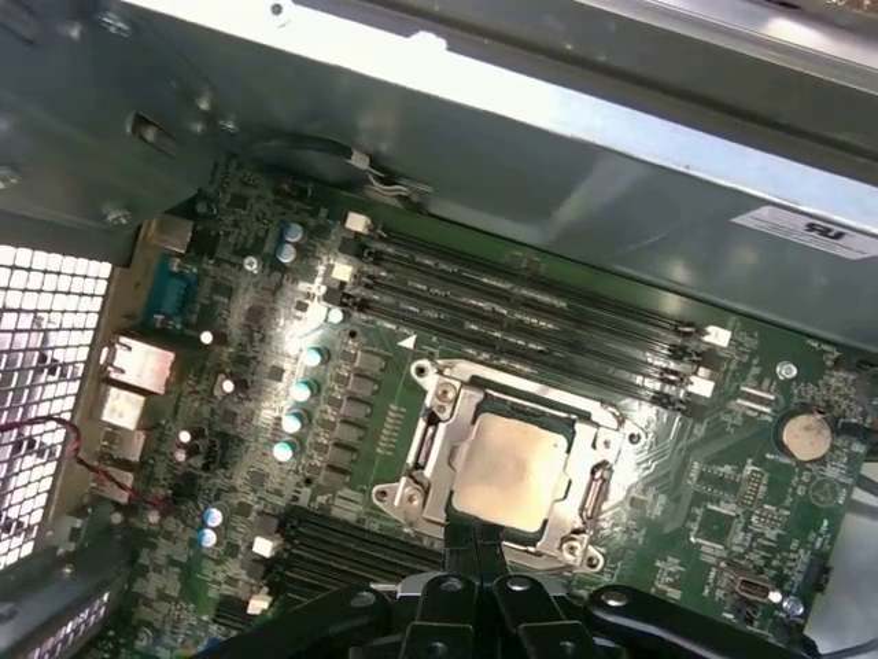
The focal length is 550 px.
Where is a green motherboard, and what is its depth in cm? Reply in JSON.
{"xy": [336, 301], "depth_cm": 21.1}
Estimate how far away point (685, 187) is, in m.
0.114
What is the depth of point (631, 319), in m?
0.226
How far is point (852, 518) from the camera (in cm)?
24.3
